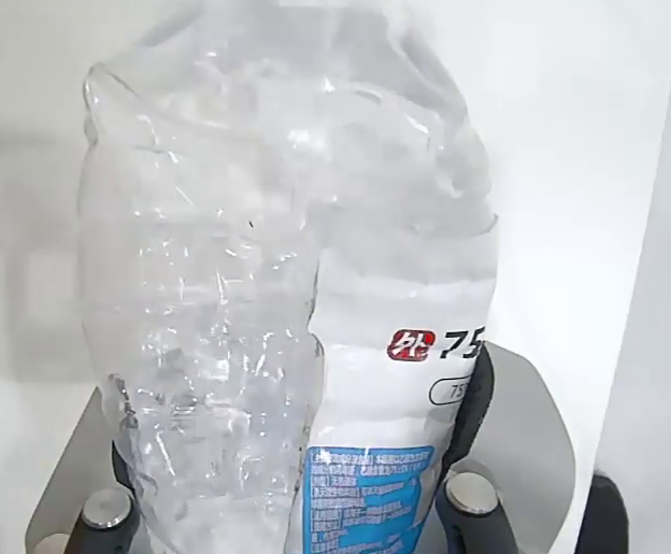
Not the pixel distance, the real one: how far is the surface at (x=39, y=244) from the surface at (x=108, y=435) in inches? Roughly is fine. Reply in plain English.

Best guess: 5 inches.

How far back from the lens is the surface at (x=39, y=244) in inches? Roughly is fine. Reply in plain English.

Approximately 7 inches.

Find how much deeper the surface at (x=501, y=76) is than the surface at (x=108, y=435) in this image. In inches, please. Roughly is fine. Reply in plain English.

That's about 3 inches.

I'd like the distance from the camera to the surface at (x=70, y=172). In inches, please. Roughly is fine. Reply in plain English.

The depth is 7 inches.

